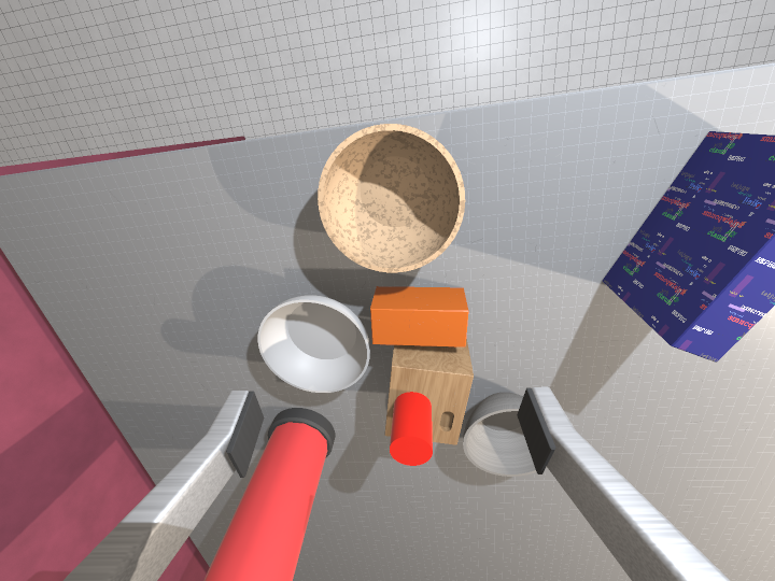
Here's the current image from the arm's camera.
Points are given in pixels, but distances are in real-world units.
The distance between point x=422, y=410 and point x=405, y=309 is 10 cm.
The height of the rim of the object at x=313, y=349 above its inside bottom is 3 cm.
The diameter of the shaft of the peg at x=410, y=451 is 4 cm.
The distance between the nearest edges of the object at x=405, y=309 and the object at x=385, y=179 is 4 cm.
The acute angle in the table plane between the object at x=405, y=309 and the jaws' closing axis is 1°.
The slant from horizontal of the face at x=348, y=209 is 52°.
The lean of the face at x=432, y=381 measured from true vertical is 90°.
